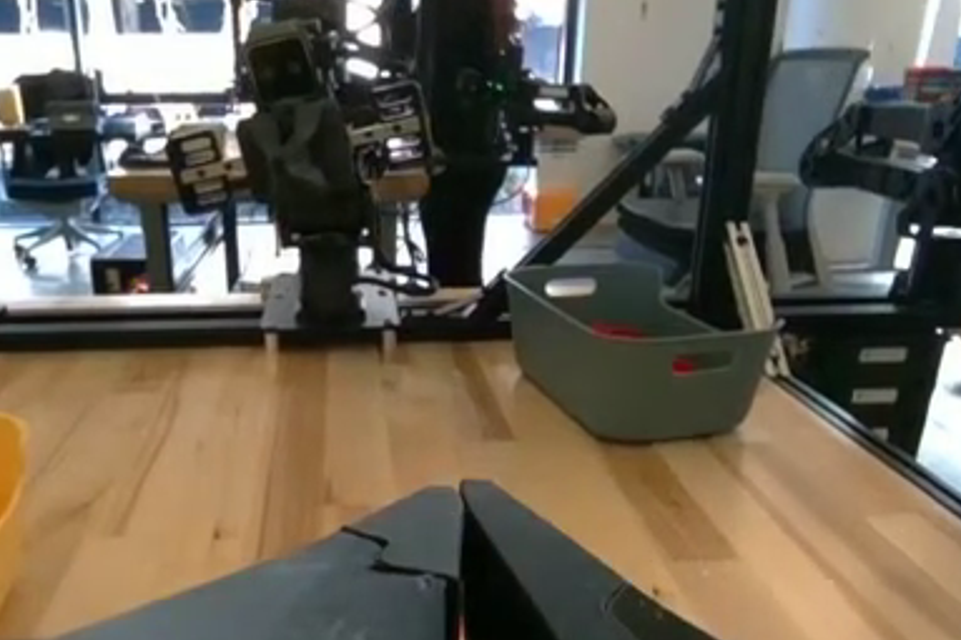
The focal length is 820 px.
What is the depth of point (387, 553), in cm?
8.1
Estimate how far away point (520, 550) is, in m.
0.082
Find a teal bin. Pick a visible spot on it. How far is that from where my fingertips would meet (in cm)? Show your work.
Where the fingertips would meet: at (454, 518), depth ≈ 11.0 cm
Teal bin: at (653, 377), depth ≈ 52.2 cm
Forward = object depth - fingertip depth = 52.2 - 11.0 = 41.2 cm
Right of the fingertips ≈ 16.6 cm
Down from the fingertips ≈ -1.8 cm
Total distance = √(forward² + right² + down²) = √(41.2² + 16.6² + (-1.8)²) = 44.5 cm
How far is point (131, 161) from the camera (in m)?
1.999
